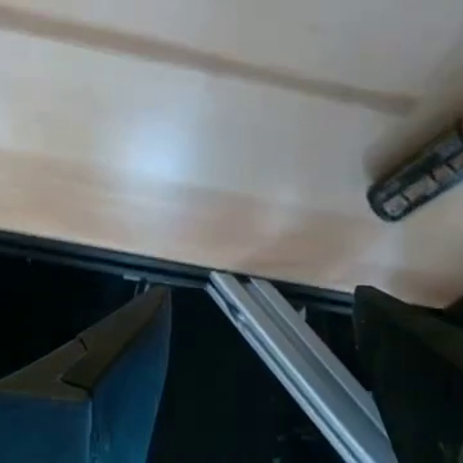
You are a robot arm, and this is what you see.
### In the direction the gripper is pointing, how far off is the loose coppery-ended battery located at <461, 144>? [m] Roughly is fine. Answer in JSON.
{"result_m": 0.02}

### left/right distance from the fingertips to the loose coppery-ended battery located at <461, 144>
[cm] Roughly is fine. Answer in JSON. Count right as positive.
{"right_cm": 5}

